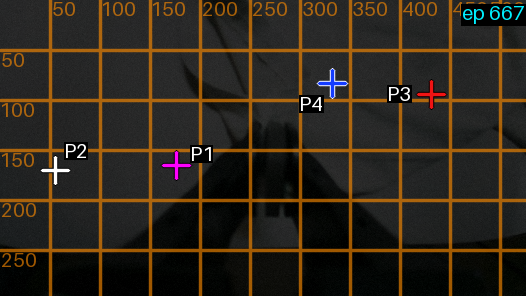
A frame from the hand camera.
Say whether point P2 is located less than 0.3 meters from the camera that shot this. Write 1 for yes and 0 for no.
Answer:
1
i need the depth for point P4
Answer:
0.144 meters
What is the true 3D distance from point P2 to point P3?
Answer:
0.254 meters
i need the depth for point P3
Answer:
0.155 meters
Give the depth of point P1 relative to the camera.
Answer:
0.146 meters
